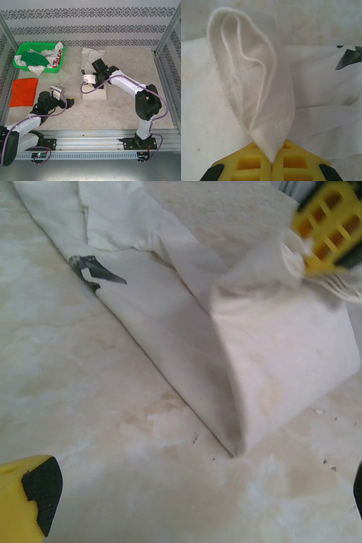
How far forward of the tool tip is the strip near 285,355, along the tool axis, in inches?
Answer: 5.5 inches
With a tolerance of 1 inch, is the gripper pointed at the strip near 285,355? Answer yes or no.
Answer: no
